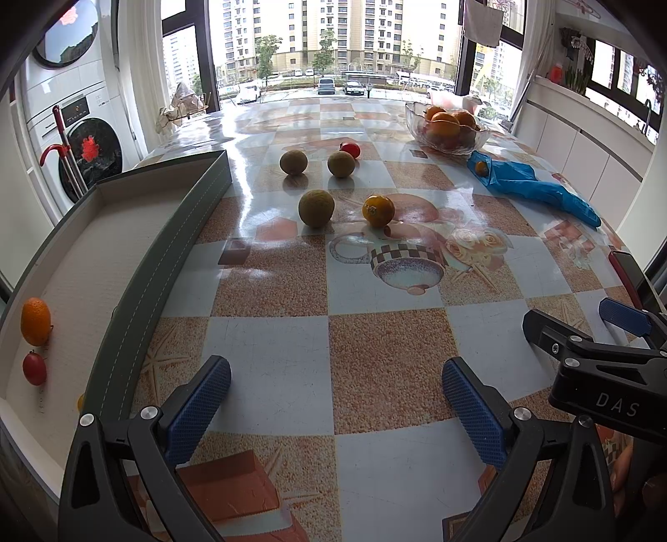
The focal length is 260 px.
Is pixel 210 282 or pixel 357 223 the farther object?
pixel 357 223

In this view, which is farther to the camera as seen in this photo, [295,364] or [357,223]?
[357,223]

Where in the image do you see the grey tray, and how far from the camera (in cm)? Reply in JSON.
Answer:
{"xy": [183, 233], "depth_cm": 15.1}

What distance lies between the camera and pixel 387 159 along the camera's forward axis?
0.261 meters

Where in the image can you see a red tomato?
(350, 149)

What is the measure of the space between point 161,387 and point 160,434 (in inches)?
2.37

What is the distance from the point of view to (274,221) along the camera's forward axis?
0.186 meters

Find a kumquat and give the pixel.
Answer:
[35,321]

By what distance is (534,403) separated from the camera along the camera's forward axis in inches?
3.82

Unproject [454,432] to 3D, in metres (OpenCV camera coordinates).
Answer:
(0.054, 0.067, 0.094)

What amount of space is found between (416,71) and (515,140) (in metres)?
2.732

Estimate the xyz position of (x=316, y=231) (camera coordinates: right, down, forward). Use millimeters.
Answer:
(-14, -38, 178)

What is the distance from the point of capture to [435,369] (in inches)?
4.54

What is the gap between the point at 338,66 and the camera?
8.237 feet

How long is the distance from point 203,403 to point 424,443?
3.64 inches

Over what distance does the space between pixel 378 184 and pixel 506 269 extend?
134 mm

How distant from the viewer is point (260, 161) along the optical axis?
0.849 ft

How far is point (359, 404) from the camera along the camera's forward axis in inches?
4.14

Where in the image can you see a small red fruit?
[34,367]

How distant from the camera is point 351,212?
0.193 m

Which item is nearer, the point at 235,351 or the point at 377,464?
the point at 377,464
